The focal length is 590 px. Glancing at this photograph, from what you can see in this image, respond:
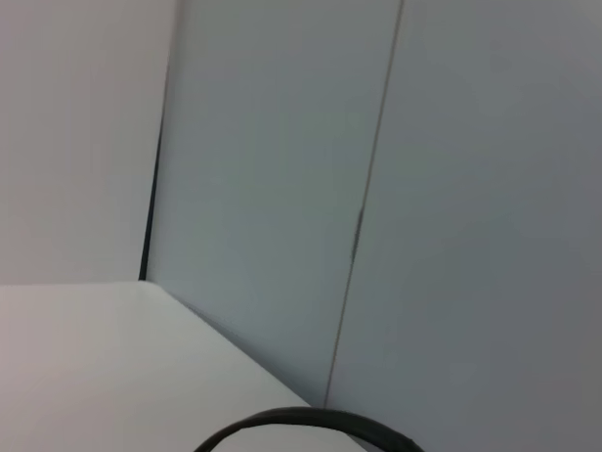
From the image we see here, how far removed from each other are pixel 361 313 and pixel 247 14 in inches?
14.90

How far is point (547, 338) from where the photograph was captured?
0.426 meters

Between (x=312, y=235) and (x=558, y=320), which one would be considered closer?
(x=558, y=320)

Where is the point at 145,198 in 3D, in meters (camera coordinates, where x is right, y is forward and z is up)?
(-0.224, 0.857, 0.040)

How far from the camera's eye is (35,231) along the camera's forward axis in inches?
30.44

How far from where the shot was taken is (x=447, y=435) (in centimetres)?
49.2

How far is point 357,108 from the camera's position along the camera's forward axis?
1.866 ft

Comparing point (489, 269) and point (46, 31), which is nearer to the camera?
point (489, 269)

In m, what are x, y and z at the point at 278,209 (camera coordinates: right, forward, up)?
(-0.026, 0.661, 0.018)

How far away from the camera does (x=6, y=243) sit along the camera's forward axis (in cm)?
75.4

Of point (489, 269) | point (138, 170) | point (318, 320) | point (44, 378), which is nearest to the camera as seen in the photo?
point (489, 269)

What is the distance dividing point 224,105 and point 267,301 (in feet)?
0.825

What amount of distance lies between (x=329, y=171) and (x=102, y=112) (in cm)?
35.7

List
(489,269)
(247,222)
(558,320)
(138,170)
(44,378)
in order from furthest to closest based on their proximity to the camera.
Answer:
(138,170) > (247,222) > (44,378) > (489,269) > (558,320)

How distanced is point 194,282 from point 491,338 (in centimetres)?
44.2

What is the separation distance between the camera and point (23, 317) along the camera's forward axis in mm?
680

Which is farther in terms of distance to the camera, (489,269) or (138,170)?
(138,170)

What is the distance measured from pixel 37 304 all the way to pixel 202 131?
0.293 metres

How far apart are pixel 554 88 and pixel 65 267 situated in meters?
0.650

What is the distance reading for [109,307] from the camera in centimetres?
75.6

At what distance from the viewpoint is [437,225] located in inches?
19.62

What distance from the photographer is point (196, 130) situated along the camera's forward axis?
0.786 meters

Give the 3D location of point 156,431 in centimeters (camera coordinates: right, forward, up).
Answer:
(-12.0, 50.1, -17.2)
